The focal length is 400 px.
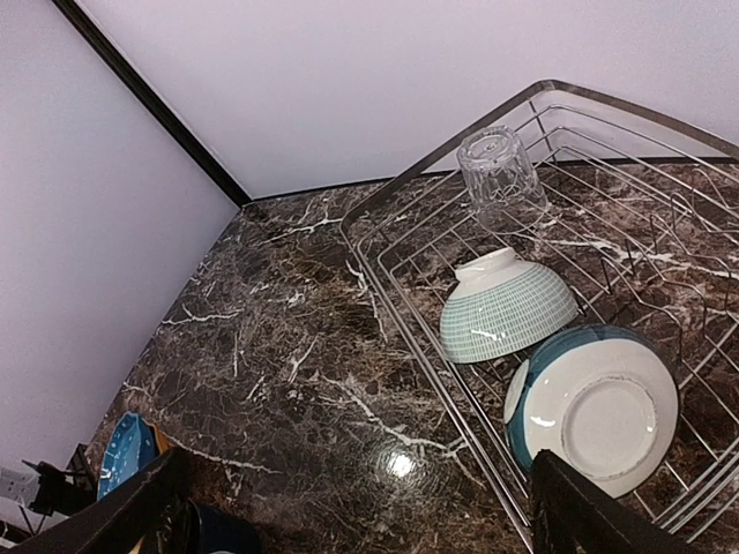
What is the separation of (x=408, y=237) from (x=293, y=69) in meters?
0.324

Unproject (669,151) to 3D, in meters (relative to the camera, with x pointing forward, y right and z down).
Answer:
(0.362, 0.378, -0.153)

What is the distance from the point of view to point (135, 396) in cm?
66.3

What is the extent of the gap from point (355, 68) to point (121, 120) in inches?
22.55

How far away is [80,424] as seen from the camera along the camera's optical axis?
681 mm

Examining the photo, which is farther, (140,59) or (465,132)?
(140,59)

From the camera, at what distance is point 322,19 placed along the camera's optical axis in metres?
0.461

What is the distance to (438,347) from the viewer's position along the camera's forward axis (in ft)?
1.266

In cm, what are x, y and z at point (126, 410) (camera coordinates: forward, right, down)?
(65.1, -45.1, 25.7)

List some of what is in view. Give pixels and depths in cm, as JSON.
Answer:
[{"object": "dish rack", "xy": [450, 149], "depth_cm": 41.3}, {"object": "ribbed bowl", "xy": [505, 305], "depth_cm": 24.4}]

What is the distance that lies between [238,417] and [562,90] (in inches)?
22.26

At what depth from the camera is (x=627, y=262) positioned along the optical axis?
1.064 ft

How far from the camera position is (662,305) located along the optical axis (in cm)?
28.0

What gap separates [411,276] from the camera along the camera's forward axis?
1.560ft

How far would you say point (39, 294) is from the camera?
24.57 inches

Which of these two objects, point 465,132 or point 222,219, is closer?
point 465,132

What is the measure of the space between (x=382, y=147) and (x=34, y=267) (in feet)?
2.367

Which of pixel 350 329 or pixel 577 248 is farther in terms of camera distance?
pixel 350 329
